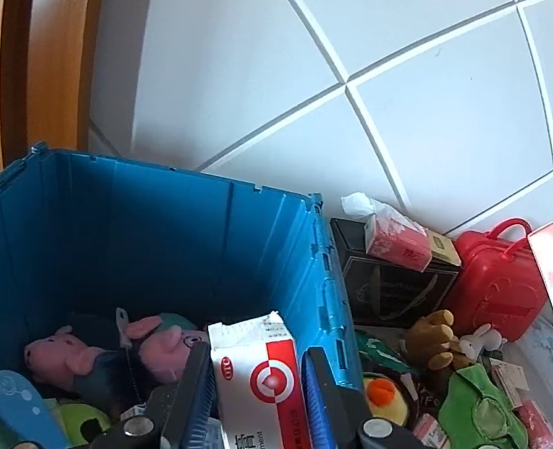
the spot at x=99, y=2 z-depth	48.1 cm.
the spot at x=400, y=345 z-depth	67.0 cm.
the spot at x=5, y=78 z-depth	44.3 cm.
